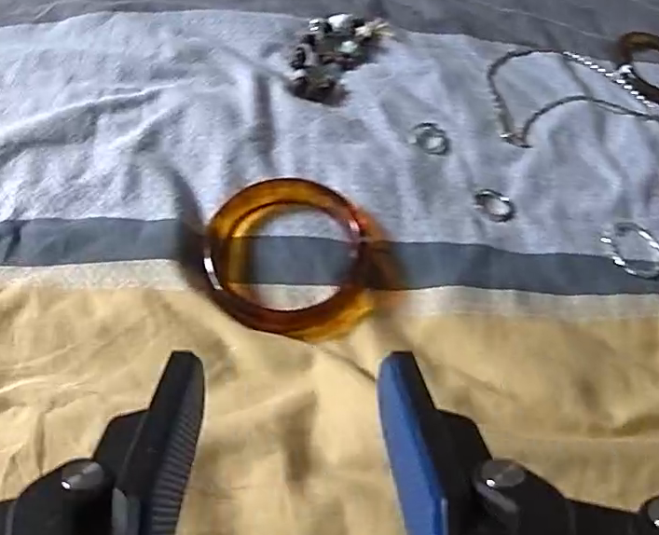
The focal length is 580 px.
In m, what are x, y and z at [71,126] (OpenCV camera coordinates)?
(-0.141, -0.076, 0.284)

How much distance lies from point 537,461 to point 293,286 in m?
0.129

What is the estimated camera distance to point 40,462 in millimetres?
191

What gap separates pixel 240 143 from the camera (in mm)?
290

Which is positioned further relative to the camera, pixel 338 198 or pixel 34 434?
pixel 338 198

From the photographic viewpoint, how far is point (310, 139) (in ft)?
0.979

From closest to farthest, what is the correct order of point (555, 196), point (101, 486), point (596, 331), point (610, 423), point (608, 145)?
point (101, 486) < point (610, 423) < point (596, 331) < point (555, 196) < point (608, 145)

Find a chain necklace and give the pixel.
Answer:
(543, 98)

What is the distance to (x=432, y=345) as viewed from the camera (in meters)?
0.241

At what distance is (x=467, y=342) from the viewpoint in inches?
9.62

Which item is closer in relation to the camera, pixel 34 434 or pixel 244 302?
pixel 34 434

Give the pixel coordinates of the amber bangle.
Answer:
(294,267)

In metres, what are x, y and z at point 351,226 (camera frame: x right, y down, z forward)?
(0.010, -0.019, 0.263)

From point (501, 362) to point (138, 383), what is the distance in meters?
0.153

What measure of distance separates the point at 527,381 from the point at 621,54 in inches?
11.53

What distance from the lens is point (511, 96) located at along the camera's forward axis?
1.124ft

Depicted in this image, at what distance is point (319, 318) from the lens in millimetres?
242

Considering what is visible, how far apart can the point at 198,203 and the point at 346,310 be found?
0.288 ft

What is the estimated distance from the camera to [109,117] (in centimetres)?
29.0
